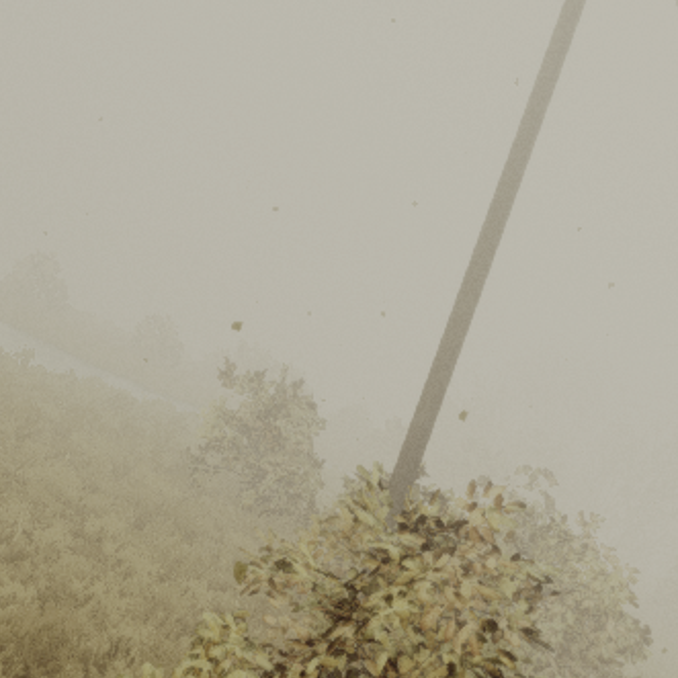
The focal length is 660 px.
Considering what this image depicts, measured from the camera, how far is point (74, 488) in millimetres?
8098

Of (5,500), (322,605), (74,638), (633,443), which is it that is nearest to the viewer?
(322,605)

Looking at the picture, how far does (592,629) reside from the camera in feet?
29.4

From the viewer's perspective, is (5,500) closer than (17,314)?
Yes

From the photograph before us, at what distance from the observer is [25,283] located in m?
29.2

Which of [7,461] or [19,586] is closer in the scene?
[19,586]

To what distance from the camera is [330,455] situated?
28.5m

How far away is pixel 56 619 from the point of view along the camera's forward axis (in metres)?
4.72

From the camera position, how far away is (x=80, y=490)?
8872mm

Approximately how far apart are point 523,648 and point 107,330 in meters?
28.9

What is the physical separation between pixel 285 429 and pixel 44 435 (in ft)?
14.0

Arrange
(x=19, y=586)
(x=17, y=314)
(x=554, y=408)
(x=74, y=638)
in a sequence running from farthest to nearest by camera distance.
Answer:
(x=554, y=408) > (x=17, y=314) > (x=19, y=586) > (x=74, y=638)

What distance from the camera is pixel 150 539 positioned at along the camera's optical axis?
25.5ft

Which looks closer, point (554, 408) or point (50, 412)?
point (50, 412)

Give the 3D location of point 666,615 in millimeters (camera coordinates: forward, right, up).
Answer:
(25469, 12836, -11052)

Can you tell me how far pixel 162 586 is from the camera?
646cm

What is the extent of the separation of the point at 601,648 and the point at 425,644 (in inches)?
218

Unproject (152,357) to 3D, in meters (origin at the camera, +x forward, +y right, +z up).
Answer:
(29.53, -8.58, -1.03)

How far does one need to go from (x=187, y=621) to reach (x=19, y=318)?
2058cm

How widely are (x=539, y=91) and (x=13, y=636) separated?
8080 mm

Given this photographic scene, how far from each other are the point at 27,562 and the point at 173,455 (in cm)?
771

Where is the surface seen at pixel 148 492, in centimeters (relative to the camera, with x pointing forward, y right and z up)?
(918, -282, -229)
